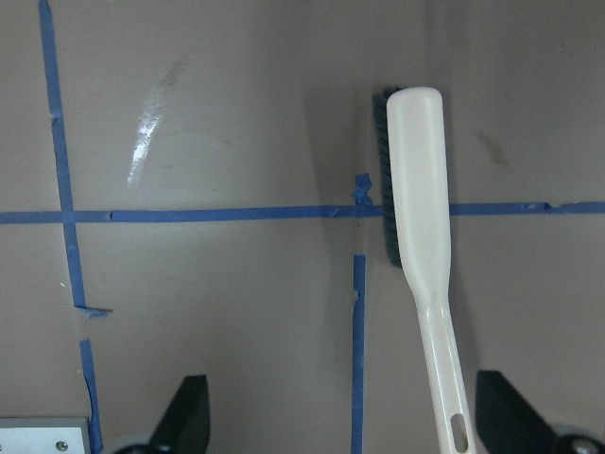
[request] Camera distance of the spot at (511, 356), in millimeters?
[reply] 395
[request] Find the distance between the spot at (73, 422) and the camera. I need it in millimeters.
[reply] 401
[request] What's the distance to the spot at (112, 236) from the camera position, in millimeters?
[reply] 368
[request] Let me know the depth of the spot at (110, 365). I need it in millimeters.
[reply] 394
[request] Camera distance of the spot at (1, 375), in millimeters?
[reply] 394
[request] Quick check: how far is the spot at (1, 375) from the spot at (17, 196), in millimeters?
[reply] 168
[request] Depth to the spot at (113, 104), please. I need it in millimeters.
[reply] 345
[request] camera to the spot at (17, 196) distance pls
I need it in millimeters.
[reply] 360
